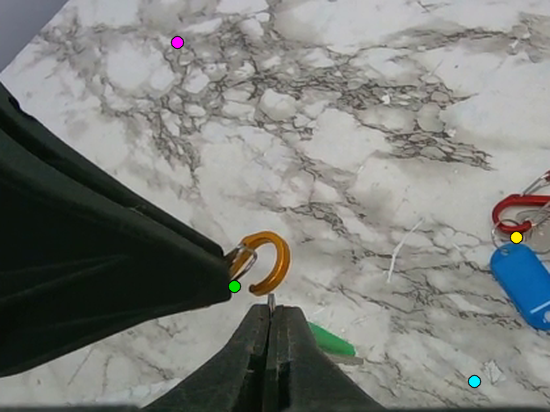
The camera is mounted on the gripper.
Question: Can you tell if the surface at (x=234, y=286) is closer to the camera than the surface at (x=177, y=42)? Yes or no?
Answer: Yes

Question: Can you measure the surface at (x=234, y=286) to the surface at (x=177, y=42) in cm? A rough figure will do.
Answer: They're about 27cm apart.

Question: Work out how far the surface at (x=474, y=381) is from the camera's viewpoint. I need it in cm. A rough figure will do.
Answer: Somewhere near 23cm.

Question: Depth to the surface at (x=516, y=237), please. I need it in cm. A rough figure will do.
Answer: Approximately 26cm.

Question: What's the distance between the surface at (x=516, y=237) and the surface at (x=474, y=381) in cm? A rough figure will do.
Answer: Just about 8cm.

